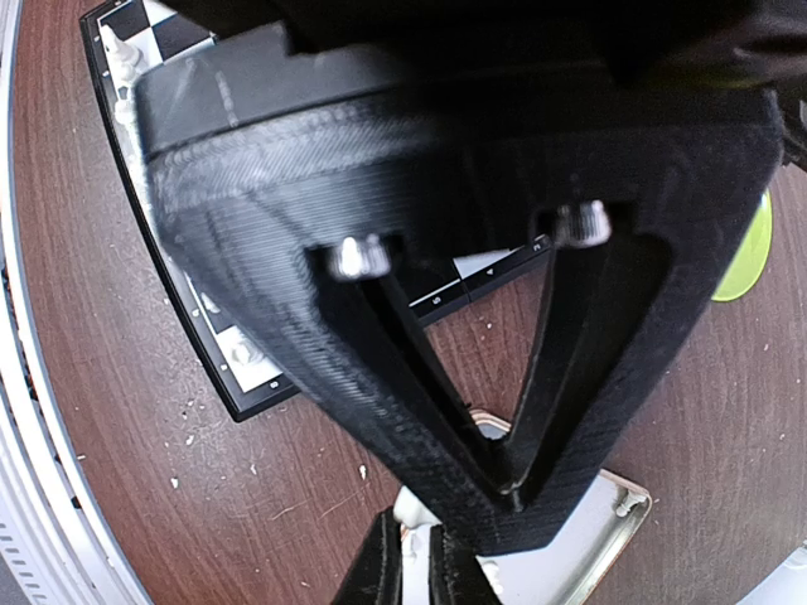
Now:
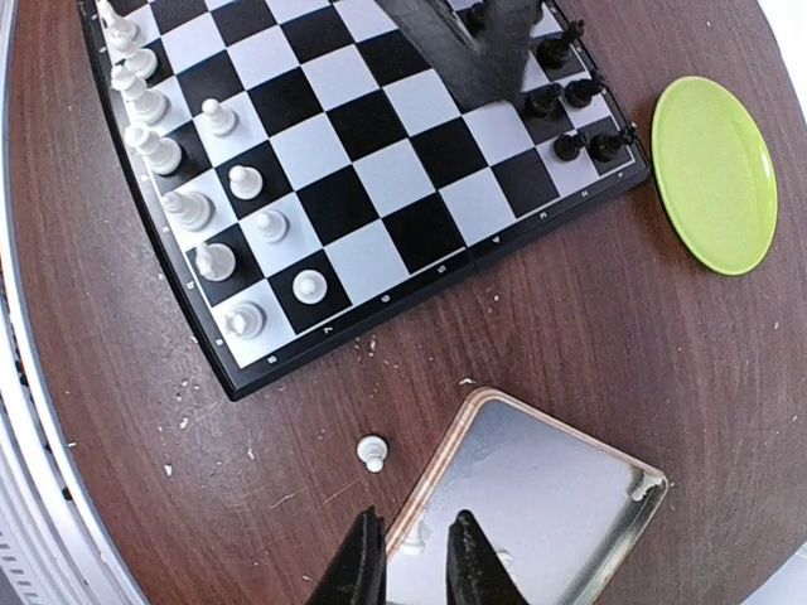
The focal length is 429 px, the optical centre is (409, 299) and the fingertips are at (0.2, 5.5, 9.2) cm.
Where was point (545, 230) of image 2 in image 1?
[538, 260]
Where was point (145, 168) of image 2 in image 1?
[149, 197]
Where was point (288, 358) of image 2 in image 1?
[289, 383]
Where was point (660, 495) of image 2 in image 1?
[643, 512]
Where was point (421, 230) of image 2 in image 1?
[418, 263]
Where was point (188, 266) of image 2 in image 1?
[193, 294]
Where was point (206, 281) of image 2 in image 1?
[210, 312]
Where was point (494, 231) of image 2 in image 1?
[488, 263]
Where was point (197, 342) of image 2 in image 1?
[202, 364]
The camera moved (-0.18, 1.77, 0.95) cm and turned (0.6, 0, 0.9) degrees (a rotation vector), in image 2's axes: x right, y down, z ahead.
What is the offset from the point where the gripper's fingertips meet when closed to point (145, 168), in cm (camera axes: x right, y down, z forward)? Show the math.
Match in image 1: (149, 197)
Lens distortion: too large to triangulate
Depth by eye ≈ 18.6 cm
Right of the camera ≈ -13.7 cm
Down from the camera ≈ -6.8 cm
Offset = (right, down, depth) - fingertips = (-13.7, -6.8, 18.6) - (0.2, 5.5, 9.2) = (-13.9, -12.3, 9.4) cm
Between the fingers? no
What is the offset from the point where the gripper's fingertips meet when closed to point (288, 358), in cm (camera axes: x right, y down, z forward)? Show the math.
Match in image 1: (289, 383)
Lens distortion: small
Without the rotation = (289, 383) rotated by (-0.6, 0, -0.9) degrees = (290, 390)
Parallax in y = 390 - 358 = 32 px
Pixels from centre = 390 - 299 = 91 px
Depth = (focal length * move down - pixels from centre * move ahead) / parallax = (429 * 1.77 - 91 * 0.95) / 32 = (759.33 - 86.45) / 32 = 672.88 / 32 = 21.0 cm
Right of the camera ≈ -6.2 cm
Down from the camera ≈ 3.0 cm
Offset = (right, down, depth) - fingertips = (-6.2, 3.0, 21.0) - (0.2, 5.5, 9.2) = (-6.4, -2.5, 11.8) cm
Between the fingers? no
